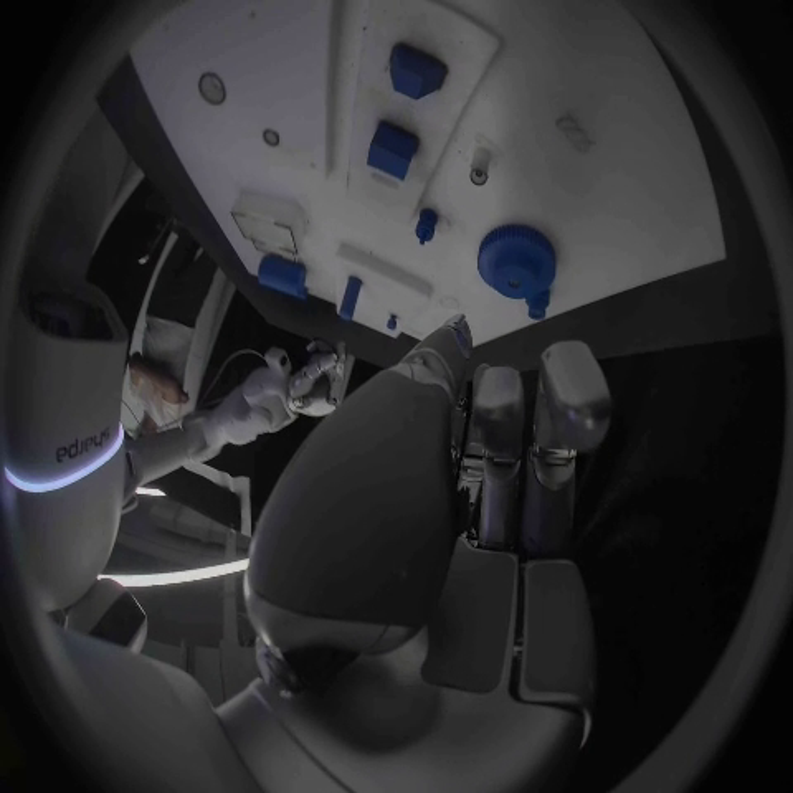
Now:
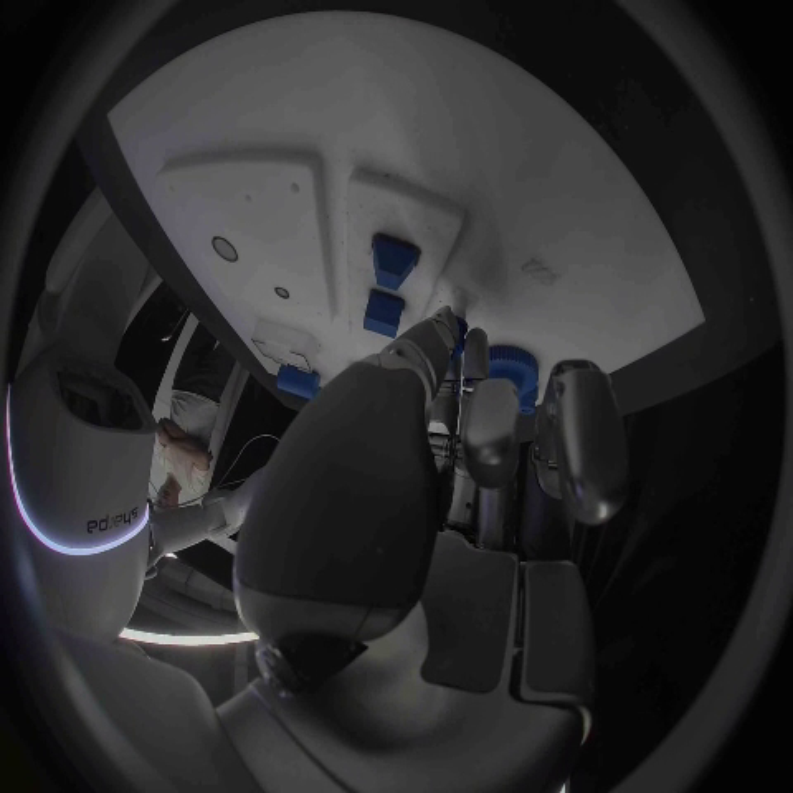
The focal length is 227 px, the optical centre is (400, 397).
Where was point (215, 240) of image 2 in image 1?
[203, 79]
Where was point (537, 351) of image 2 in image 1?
[558, 238]
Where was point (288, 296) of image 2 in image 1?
[278, 142]
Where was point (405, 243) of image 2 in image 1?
[431, 57]
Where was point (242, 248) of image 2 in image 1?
[231, 83]
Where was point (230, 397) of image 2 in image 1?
[212, 318]
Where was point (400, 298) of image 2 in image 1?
[414, 135]
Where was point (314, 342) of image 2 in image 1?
[303, 215]
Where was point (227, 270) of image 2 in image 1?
[211, 119]
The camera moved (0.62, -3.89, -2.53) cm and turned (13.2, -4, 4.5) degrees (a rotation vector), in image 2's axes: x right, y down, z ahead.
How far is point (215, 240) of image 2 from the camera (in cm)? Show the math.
Same point in image 1: (203, 79)
Lens distortion: too large to triangulate
Depth by eye ≈ 11.4 cm
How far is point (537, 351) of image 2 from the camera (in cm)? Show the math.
Same point in image 1: (558, 238)
Lens distortion: too large to triangulate
Depth by eye ≈ 15.8 cm
